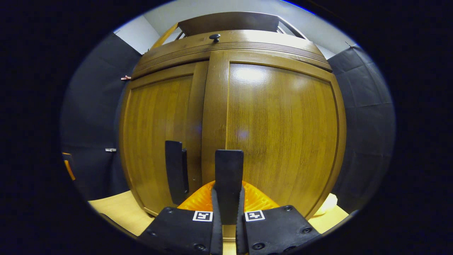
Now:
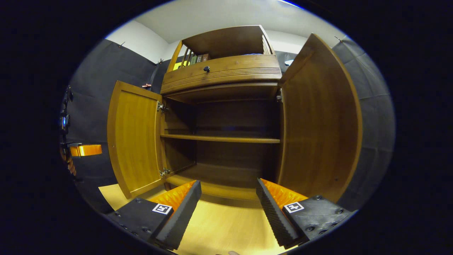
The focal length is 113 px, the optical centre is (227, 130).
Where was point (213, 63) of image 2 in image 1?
[223, 34]
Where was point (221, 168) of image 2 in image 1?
hidden
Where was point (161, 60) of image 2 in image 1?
[148, 50]
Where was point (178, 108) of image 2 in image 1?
hidden
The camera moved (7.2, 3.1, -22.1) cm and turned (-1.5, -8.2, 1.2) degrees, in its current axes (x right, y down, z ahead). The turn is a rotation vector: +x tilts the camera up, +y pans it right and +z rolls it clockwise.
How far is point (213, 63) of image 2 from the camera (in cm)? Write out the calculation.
Same point in image 1: (223, 34)
Lens distortion: too large to triangulate
Depth ~ 40.5 cm
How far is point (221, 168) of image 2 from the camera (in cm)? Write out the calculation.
Same point in image 1: hidden, so can't triangulate
Depth ~ 78.3 cm
